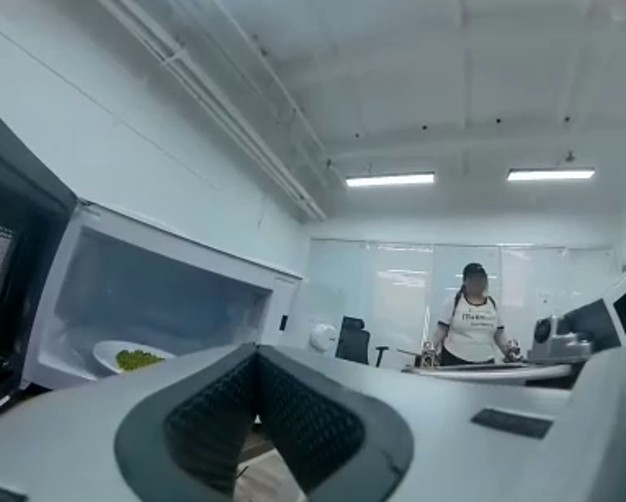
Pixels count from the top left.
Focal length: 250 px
sensor-to-surface at (x=250, y=105) distance (metres) = 2.77
sensor-to-surface at (x=362, y=133) distance (metres) = 3.67
sensor-to-surface at (x=358, y=265) distance (metres) = 4.29
sensor-to-surface at (x=474, y=82) distance (metres) = 2.50
sensor-to-surface at (x=384, y=8) distance (metres) = 1.87
sensor-to-surface at (x=245, y=157) distance (metres) = 3.33
camera-to-surface at (x=157, y=43) distance (metres) = 1.46
